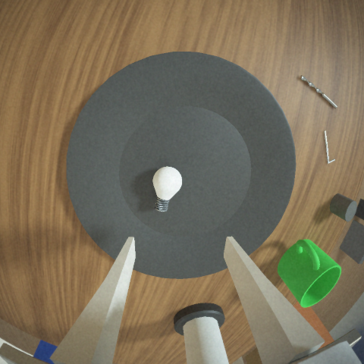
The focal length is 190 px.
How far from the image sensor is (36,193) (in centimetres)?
19.5

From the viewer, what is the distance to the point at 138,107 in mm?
180

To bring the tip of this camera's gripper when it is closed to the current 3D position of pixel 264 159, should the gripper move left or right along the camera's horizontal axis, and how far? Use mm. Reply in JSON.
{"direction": "right", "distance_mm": 98}

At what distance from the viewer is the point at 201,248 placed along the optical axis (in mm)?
231

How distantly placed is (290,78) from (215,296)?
1.101 ft

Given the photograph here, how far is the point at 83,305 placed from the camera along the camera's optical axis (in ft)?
0.833

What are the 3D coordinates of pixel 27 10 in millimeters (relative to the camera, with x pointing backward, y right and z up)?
(-122, -203, 243)

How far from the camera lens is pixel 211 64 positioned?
166mm

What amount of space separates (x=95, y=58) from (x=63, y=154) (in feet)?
0.383

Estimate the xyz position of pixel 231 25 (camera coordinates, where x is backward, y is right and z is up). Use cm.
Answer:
(-17.1, 6.5, 18.6)

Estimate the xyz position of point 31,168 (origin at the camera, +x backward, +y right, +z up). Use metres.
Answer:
(-0.186, -0.186, 0.017)

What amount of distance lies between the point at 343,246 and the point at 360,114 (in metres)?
2.126

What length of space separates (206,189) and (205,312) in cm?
20.4

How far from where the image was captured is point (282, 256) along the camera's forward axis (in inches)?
10.53

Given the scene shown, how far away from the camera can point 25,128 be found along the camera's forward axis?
17.2cm

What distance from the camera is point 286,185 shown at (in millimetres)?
212

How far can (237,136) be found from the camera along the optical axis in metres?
0.204

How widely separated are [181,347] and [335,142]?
494mm

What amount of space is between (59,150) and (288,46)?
321 millimetres

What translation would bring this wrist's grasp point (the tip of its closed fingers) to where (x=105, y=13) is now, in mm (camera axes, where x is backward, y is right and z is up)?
(-30, -82, 241)
